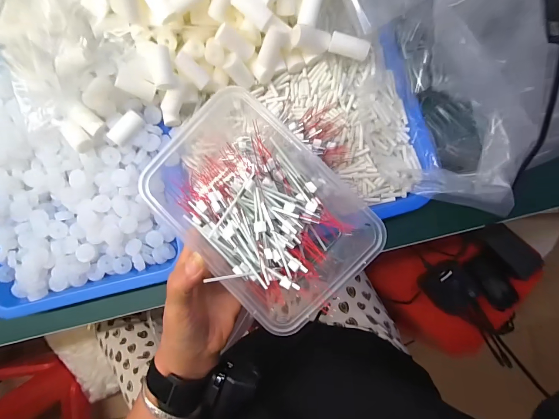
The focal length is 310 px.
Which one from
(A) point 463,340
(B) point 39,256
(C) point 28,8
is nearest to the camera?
(C) point 28,8

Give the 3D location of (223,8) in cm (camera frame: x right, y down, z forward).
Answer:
(-5.8, -20.3, 31.4)

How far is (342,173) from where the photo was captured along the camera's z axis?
0.363 meters

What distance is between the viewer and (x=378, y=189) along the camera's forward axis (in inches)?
14.25

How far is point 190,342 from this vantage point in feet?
0.848

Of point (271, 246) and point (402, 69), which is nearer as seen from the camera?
point (271, 246)

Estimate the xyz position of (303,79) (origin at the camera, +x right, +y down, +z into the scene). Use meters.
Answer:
(0.028, -0.155, 0.378)

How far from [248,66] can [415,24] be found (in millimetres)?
185

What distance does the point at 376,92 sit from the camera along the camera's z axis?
36.9 centimetres

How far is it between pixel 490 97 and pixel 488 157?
0.230 ft

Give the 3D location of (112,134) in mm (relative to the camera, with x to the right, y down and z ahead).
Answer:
(-183, -82, 332)

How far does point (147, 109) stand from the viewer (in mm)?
359

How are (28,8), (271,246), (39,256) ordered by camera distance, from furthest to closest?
1. (39,256)
2. (28,8)
3. (271,246)

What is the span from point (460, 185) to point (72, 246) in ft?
1.450

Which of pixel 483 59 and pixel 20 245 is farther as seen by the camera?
pixel 20 245

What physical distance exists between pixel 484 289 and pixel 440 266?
0.369 ft

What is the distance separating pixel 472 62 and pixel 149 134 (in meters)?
0.356

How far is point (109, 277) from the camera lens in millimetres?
380

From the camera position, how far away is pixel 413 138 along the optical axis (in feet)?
1.210

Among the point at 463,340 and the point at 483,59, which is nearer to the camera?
the point at 483,59

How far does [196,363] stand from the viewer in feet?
0.919

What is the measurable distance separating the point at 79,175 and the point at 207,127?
0.162 metres

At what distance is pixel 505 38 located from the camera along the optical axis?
314mm
